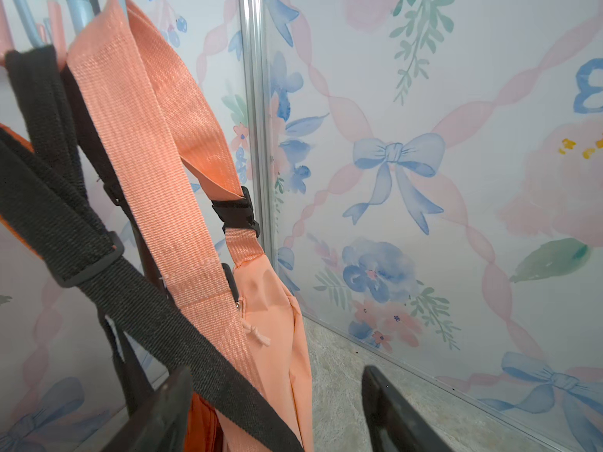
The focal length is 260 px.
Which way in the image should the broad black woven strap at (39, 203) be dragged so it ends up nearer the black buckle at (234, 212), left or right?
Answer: right
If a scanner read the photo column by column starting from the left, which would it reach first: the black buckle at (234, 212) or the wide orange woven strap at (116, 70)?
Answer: the wide orange woven strap
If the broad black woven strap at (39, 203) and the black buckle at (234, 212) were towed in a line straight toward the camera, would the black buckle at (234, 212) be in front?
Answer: no
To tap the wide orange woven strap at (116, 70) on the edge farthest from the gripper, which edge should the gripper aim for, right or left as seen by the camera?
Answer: left
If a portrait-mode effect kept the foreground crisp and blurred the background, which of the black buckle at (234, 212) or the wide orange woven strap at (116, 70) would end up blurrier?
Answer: the black buckle
